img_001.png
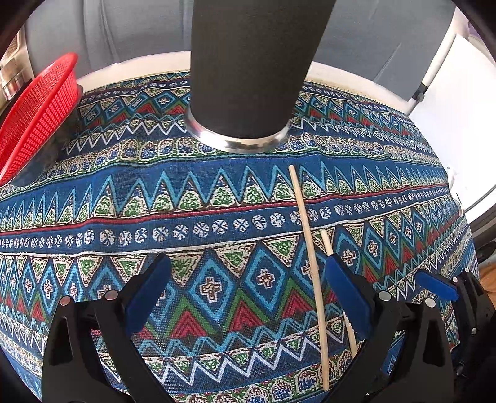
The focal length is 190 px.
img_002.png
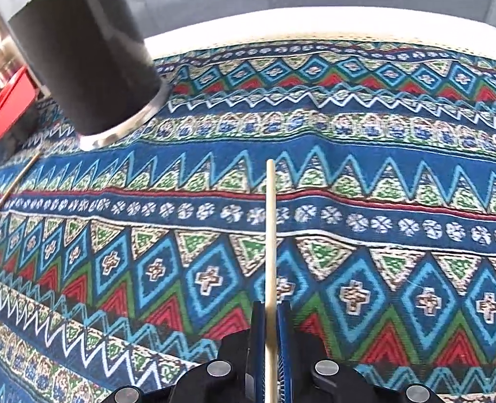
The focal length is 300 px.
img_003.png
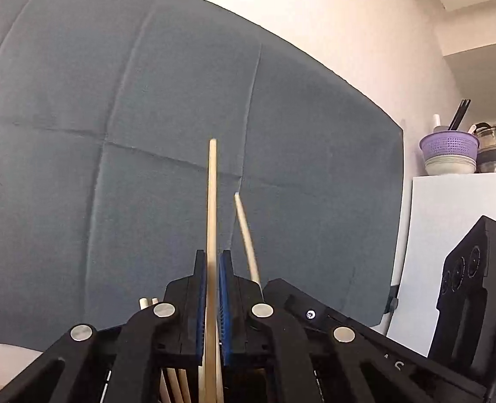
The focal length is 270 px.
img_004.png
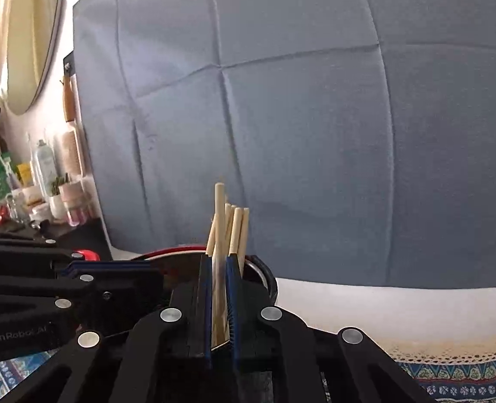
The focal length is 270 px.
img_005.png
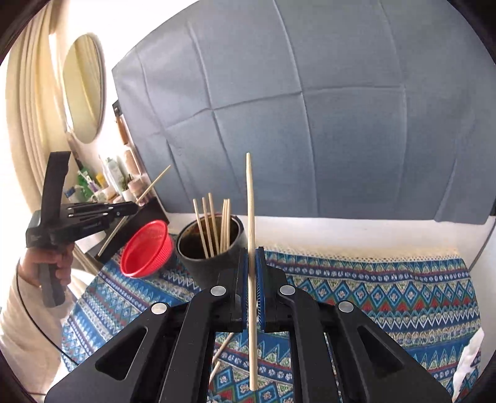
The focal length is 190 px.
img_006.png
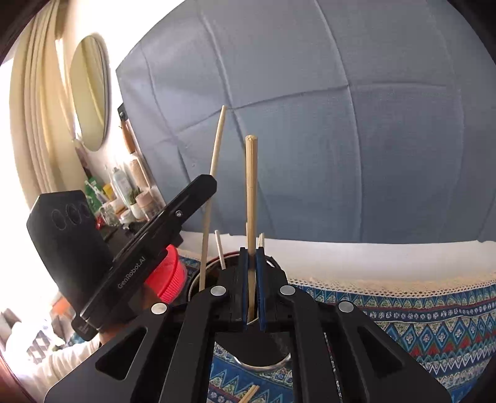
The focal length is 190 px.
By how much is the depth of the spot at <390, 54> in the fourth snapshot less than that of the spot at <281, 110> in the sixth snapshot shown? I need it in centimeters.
5.1
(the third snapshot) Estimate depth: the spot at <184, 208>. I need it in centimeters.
35.9
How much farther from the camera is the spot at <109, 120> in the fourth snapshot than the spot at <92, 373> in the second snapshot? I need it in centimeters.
32.4
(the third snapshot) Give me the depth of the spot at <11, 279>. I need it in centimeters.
22.7
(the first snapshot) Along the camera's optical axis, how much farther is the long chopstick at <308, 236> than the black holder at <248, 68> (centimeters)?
3.1
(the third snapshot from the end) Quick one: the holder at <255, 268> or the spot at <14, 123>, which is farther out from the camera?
spot at <14, 123>
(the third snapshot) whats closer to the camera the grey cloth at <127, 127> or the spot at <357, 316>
grey cloth at <127, 127>
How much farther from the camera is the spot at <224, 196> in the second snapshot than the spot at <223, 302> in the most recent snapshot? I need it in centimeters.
10.6
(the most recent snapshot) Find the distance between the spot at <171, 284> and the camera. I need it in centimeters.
32.4
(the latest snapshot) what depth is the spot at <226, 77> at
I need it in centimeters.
29.2
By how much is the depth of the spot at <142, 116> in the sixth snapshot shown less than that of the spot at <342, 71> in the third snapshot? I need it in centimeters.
12.7
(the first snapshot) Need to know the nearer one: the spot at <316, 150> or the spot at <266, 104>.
spot at <266, 104>
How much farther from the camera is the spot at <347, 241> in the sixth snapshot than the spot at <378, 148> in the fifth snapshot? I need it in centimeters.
6.3
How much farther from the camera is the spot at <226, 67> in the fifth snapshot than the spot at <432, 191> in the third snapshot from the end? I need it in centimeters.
6.8
